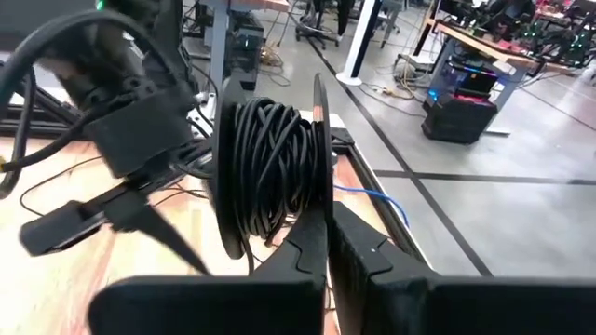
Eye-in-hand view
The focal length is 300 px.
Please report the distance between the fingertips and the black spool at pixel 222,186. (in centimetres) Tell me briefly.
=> The gap is 4.0 cm.
